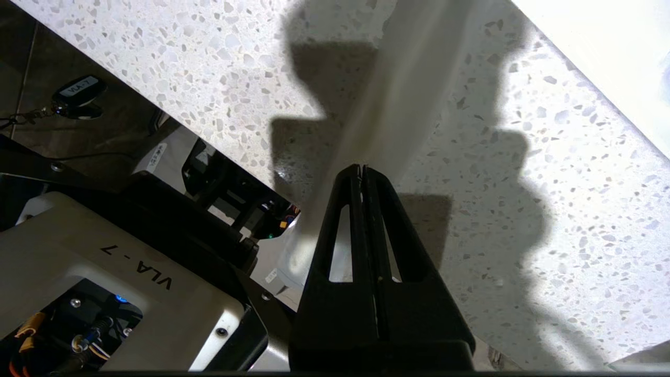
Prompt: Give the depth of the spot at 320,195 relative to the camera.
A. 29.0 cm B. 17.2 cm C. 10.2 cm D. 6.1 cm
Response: B. 17.2 cm

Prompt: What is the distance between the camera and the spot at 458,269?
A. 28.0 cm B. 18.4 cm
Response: B. 18.4 cm

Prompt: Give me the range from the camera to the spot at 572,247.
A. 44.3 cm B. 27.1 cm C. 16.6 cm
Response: C. 16.6 cm

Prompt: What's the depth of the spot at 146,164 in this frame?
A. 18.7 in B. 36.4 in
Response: B. 36.4 in

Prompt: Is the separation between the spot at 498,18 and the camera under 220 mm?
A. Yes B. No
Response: A. Yes

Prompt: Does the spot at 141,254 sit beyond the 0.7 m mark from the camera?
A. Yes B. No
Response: B. No

